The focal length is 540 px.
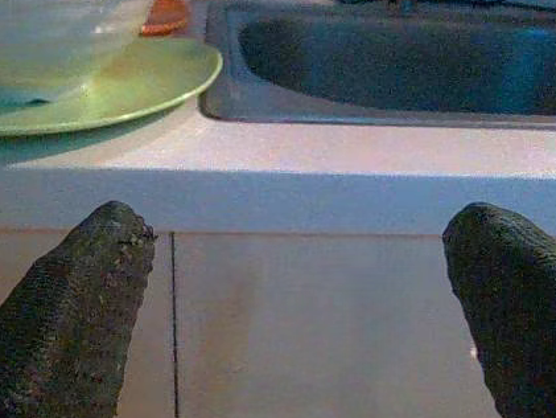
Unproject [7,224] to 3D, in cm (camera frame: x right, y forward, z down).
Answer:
(-13.7, 26.5, 0.8)

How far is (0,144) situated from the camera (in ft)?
0.862

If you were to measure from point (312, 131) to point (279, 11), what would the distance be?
401 millimetres

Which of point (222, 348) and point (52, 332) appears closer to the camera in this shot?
point (52, 332)

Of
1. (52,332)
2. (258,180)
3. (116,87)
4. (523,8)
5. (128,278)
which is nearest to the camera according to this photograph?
(52,332)

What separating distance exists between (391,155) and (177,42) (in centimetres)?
21.2

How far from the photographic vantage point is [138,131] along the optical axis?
0.966 feet

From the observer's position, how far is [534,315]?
0.075 m

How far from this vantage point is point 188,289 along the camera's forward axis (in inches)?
12.24

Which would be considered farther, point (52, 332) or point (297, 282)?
point (297, 282)

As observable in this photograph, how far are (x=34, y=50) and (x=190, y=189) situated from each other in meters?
0.107

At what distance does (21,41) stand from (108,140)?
64mm

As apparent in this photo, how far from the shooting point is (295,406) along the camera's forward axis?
1.233ft

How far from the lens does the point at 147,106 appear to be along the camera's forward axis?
1.013 ft

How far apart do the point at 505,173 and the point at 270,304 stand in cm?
15.0

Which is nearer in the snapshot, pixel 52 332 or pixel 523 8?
pixel 52 332

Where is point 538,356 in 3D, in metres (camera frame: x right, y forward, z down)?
(0.035, 0.074, 0.020)

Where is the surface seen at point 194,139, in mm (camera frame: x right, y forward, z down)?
(-46, 295, -38)

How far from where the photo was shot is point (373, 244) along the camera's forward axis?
0.986 feet

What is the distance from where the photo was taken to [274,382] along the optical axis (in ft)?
1.184

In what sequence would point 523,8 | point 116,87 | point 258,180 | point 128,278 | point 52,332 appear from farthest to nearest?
point 523,8 > point 116,87 > point 258,180 > point 128,278 > point 52,332

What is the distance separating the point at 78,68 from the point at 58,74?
12 millimetres

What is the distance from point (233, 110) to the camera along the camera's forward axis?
0.333m
